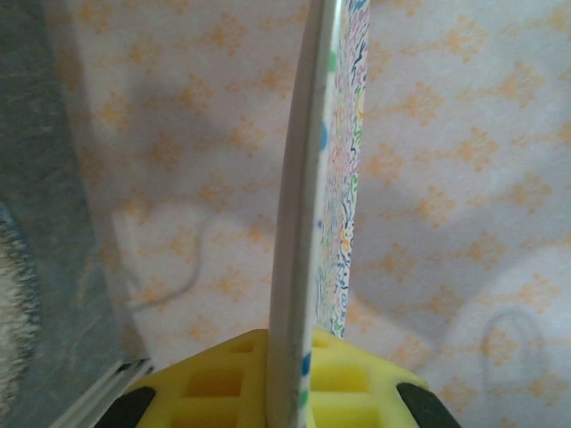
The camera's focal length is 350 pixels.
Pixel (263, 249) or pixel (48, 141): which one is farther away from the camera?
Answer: pixel (263, 249)
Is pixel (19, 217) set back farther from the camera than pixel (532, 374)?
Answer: nope
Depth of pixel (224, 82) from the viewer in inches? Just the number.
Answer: 19.5
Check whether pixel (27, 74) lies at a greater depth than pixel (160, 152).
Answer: nope
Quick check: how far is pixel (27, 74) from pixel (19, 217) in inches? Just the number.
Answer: 6.7
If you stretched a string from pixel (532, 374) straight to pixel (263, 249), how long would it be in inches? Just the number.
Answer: 17.0
